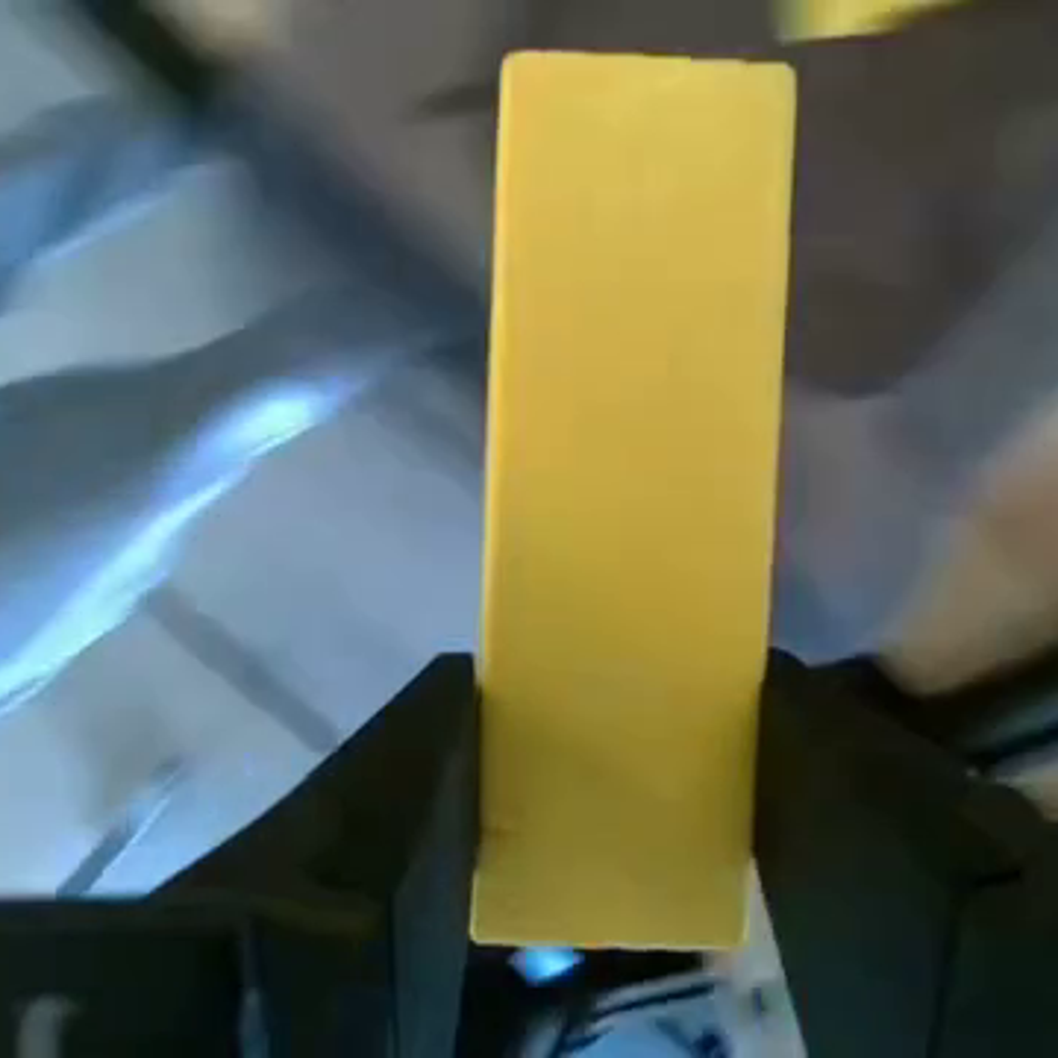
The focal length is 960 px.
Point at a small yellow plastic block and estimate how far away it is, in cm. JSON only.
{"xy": [648, 142], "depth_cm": 9.0}
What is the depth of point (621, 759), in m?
0.09
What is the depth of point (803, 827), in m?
0.08
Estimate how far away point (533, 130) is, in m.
0.09
